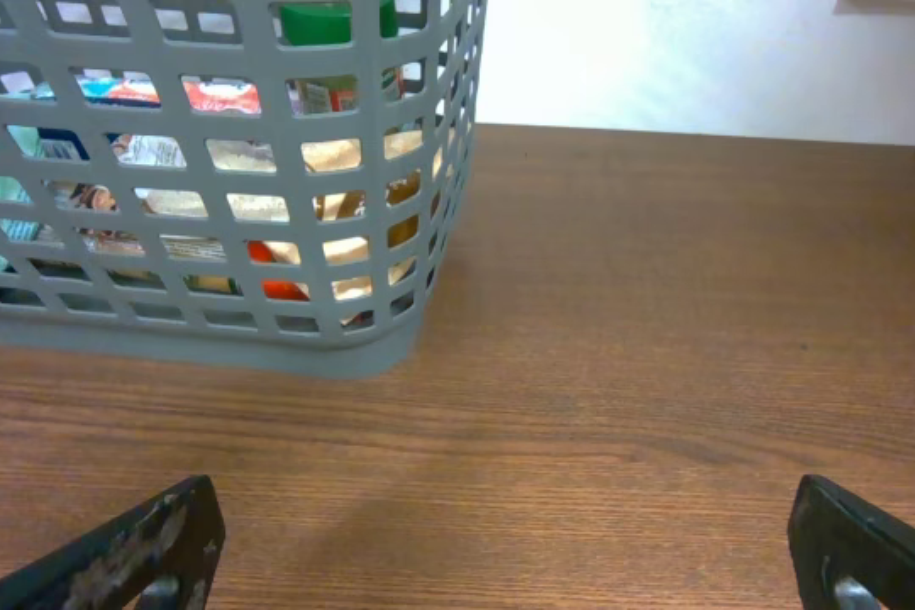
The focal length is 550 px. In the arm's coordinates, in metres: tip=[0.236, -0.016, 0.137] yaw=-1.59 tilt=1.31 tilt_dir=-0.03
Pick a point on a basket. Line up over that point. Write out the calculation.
Basket: pixel (231, 282)
Where the gripper would land: below the image
Gap right in the image ≈ -0.133 m
Gap up in the image ≈ 0.160 m
Image right, in the arm's axes = (cos(yaw), sin(yaw)) = (cos(-1.59), sin(-1.59)) = (-0.019, -1.000)
Image up, in the arm's axes = (-sin(yaw), cos(yaw)) = (1.000, -0.019)
Move = gap right × image right + gap up × image up = -0.133 × (-0.019, -1.000) + 0.160 × (1.000, -0.019) = (0.163, 0.130) m
Target = tip + move = (0.236, -0.016) + (0.163, 0.130) = (0.399, 0.114) m
Length of the move = √(0.163² + 0.130²) = 0.208 m
Lined up to begin with (within 0.02 m)? 0.208 ≥ 0.02, so no
